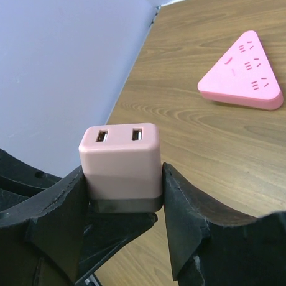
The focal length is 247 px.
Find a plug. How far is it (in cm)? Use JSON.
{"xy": [120, 158], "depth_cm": 11.8}
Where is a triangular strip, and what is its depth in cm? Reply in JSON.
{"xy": [241, 71], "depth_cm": 39.1}
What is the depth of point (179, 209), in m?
0.089
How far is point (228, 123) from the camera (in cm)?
41.8
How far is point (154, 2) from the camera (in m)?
0.757
